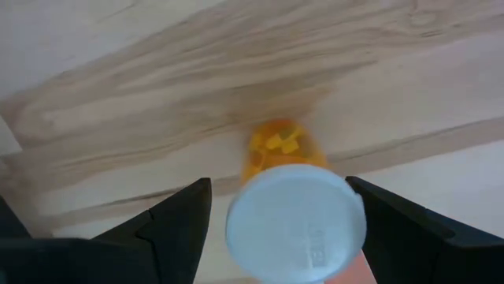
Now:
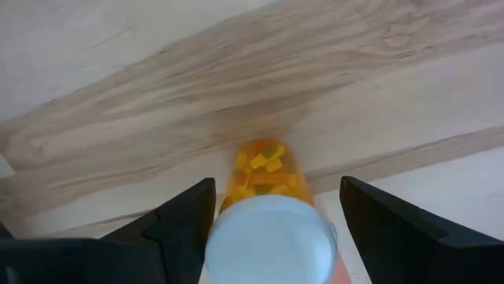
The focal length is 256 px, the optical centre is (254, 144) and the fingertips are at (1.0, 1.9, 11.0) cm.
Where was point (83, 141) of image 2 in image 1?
[94, 116]
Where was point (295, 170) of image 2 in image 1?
[314, 152]
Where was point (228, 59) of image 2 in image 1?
[249, 33]
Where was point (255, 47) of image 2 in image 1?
[277, 22]
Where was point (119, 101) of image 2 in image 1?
[134, 75]
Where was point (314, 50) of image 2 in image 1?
[338, 25]
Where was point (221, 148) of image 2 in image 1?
[237, 128]
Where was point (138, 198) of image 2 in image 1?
[149, 178]
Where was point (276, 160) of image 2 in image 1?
[292, 142]
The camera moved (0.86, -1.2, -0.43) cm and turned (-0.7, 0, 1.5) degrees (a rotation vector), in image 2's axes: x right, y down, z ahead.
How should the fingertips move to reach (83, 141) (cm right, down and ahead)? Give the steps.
Match in image 1: (94, 116)
Lens distortion: small
Corrected for the turn = (94, 116) rotated by (0.7, 0, -1.5) degrees = (93, 117)
Shift in y = 117 − 141 = -24 px
Pixels from centre = 117 − 144 = -27 px
Depth = (focal length × move down − pixels from centre × move ahead) ÷ shift = (256 × (-1.2) − (-27) × (-0.43)) ÷ (-24) = (-307.2 − 11.61) ÷ (-24) = -318.81 ÷ (-24) = 13.3 cm
Right of the camera = (x − centre x) × depth ÷ focal length = (83 − 254) × 13.3 ÷ 256 = -8.9 cm
Down from the camera = (y − centre y) × depth ÷ focal length = (141 − 144) × 13.3 ÷ 256 = -0.2 cm
From the fingertips = (right, down, depth) − fingertips = (-8.9, -0.2, 13.3) − (1.0, 1.9, 11.0) = (-9.9, -2.1, 2.3) cm
Between the fingers? no
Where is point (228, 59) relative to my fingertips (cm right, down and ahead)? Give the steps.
Match in image 1: (249, 33)
Lens distortion: small
Corrected for the turn = (249, 33) rotated by (0.7, 0, -1.5) degrees = (246, 29)
Shift in y = 29 − 59 = -30 px
Pixels from centre = 29 − 144 = -115 px
Depth = (focal length × move down − pixels from centre × move ahead) ÷ shift = (256 × (-1.2) − (-115) × (-0.43)) ÷ (-30) = (-307.2 − 49.45) ÷ (-30) = -356.65 ÷ (-30) = 11.9 cm
Right of the camera = (x − centre x) × depth ÷ focal length = (228 − 254) × 11.9 ÷ 256 = -1.2 cm
Down from the camera = (y − centre y) × depth ÷ focal length = (59 − 144) × 11.9 ÷ 256 = -4.0 cm
From the fingertips = (right, down, depth) − fingertips = (-1.2, -4.0, 11.9) − (1.0, 1.9, 11.0) = (-2.2, -5.9, 0.9) cm
Between the fingers? no
